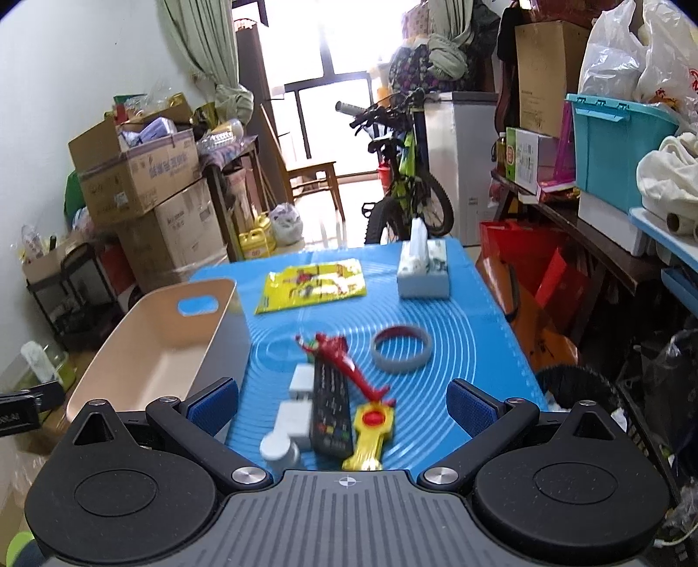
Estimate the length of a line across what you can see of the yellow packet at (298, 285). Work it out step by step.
Physical size ~ 21.1 cm
Edges: (262, 292), (363, 275)
Size in pixels = sqrt((363 - 262)**2 + (292 - 275)**2) = 102 px
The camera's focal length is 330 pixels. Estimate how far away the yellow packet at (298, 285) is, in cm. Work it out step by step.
Distance from the camera = focal length * physical size / size in pixels = 330 * 21.1 / 102 = 68.3 cm
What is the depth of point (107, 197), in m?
0.852
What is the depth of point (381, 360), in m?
0.441
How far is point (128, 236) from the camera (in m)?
1.029
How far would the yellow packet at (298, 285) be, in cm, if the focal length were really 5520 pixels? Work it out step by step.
Distance from the camera = focal length * physical size / size in pixels = 5520 * 21.1 / 102 = 1141.9 cm
